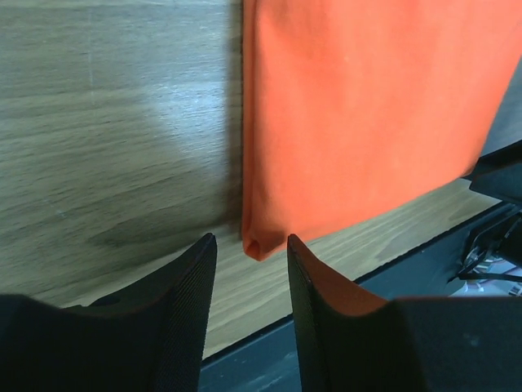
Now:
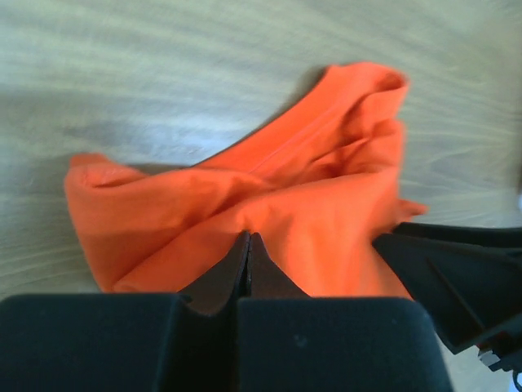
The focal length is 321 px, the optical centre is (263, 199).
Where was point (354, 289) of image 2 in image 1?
out of view
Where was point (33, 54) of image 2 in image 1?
out of view
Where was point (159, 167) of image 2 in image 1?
out of view
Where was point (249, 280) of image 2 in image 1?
on the gripper
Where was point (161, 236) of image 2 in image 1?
out of view
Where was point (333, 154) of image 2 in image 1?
out of view
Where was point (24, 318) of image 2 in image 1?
on the gripper
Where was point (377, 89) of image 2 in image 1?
out of view
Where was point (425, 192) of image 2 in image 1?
out of view
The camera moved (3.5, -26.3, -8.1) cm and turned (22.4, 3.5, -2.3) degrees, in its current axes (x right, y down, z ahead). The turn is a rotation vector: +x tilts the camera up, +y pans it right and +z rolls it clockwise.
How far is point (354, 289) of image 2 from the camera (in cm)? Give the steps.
In image 1: out of view, so can't triangulate
Depth by eye ≈ 21.0 cm
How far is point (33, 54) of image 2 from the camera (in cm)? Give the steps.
In image 1: out of view, so can't triangulate
Depth by eye ≈ 12.2 cm
